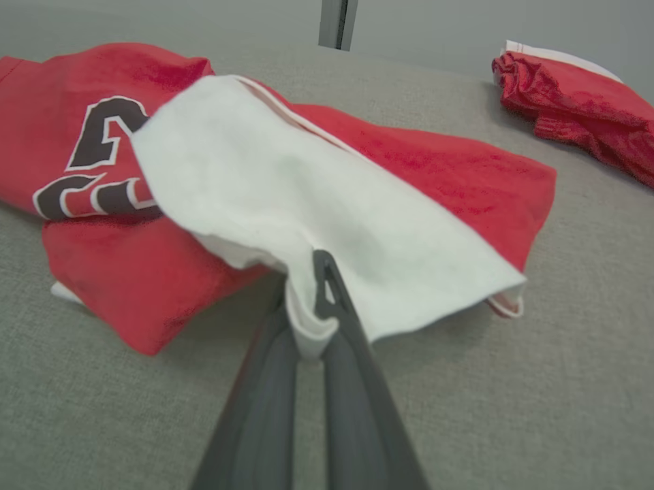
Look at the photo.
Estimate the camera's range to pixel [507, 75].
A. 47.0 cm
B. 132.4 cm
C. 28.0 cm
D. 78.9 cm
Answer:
C
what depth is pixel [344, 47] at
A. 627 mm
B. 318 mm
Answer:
A
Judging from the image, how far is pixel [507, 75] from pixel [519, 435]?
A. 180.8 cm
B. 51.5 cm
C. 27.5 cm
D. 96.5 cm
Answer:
C
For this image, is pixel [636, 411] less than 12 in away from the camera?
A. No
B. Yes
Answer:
B
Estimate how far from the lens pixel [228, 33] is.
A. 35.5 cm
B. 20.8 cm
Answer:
A
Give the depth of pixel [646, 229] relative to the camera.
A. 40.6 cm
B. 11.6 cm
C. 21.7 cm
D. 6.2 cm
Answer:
C
